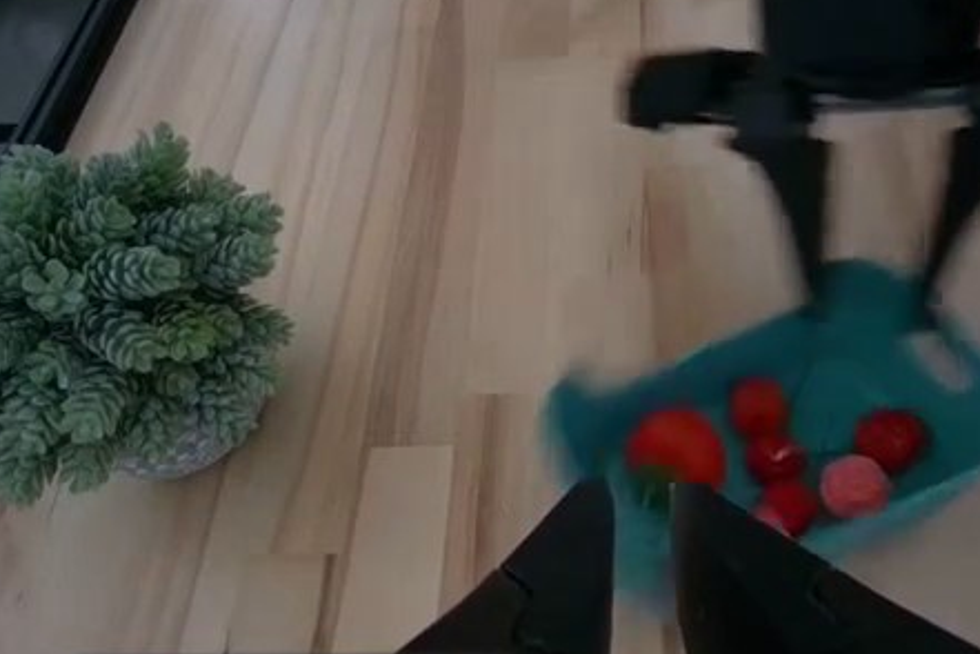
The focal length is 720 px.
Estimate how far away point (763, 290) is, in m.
0.353
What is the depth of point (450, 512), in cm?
31.5
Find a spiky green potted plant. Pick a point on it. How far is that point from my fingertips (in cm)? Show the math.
Where the fingertips would meet: pixel (640, 519), depth ≈ 11.0 cm
Spiky green potted plant: pixel (87, 343), depth ≈ 24.8 cm
Forward = object depth - fingertip depth = 24.8 - 11.0 = 13.8 cm
Right of the fingertips ≈ -17.9 cm
Down from the fingertips ≈ -3.6 cm
Total distance = sqrt(forward^2 + right^2 + down^2) = sqrt(13.8^2 + (-17.9)^2 + (-3.6)^2) = 22.9 cm
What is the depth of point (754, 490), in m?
0.297
